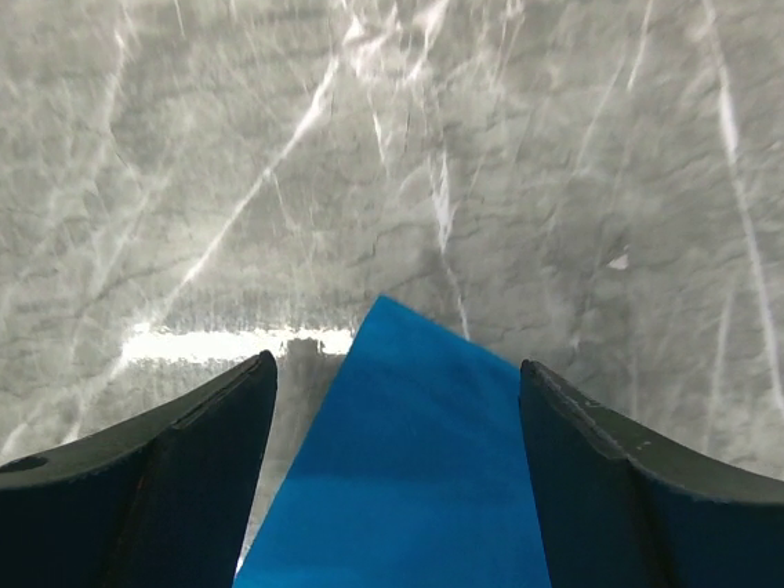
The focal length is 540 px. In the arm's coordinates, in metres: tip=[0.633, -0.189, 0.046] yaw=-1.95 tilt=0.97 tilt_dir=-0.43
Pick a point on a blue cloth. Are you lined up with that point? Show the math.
Blue cloth: pixel (399, 529)
Where the gripper would land if lowered vertically: (394, 367)
Gap right in the image: about 0.002 m
Gap up in the image: about -0.051 m
Image right, in the arm's axes = (cos(yaw), sin(yaw)) = (cos(-1.95), sin(-1.95)) = (-0.370, -0.929)
Image up, in the arm's axes = (-sin(yaw), cos(yaw)) = (0.929, -0.370)
Move = gap right * image right + gap up * image up = 0.002 * (-0.370, -0.929) + (-0.051) * (0.929, -0.370) = (-0.048, 0.017) m
Goal = tip + move = (0.633, -0.189) + (-0.048, 0.017) = (0.585, -0.172) m
Length of the move = sqrt((-0.048)^2 + 0.017^2) = 0.051 m
Lined up (within 0.02 m)? 0.051 >= 0.02, so no
